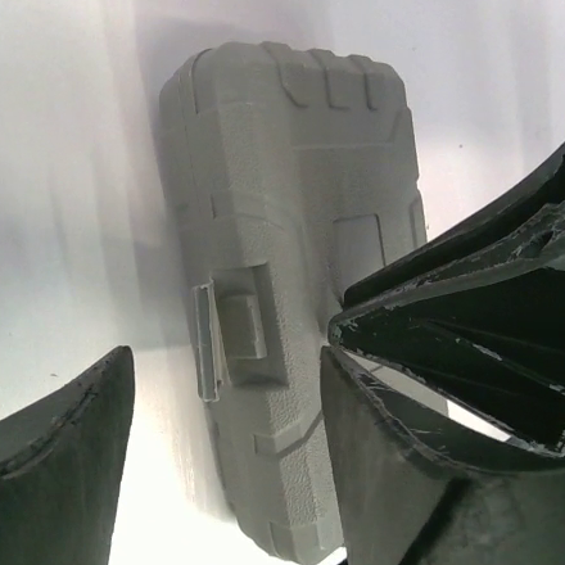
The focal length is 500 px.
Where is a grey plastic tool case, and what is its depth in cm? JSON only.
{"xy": [290, 168], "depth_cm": 17.9}
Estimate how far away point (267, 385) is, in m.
0.173
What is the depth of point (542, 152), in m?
0.455
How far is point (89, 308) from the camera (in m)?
0.178
